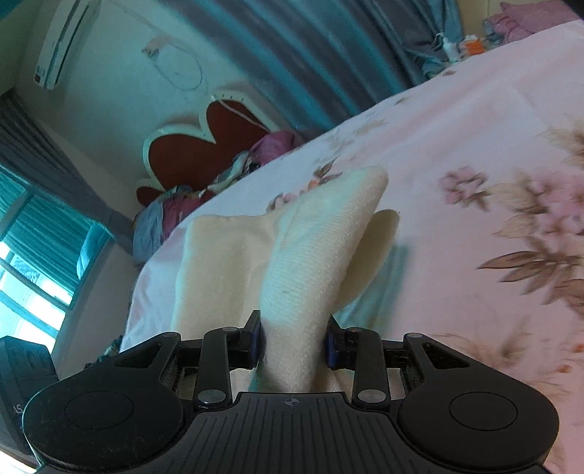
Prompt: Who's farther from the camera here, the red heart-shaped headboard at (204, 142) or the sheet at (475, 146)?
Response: The red heart-shaped headboard

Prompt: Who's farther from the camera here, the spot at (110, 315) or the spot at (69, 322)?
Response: The spot at (110, 315)

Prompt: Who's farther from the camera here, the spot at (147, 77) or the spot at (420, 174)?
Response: The spot at (147, 77)

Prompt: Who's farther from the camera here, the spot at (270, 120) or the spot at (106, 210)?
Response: The spot at (106, 210)

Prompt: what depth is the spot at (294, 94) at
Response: About 1.31 meters

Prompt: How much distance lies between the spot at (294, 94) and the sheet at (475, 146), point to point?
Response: About 1.33 meters

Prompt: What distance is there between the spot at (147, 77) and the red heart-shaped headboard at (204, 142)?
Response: About 0.63 meters

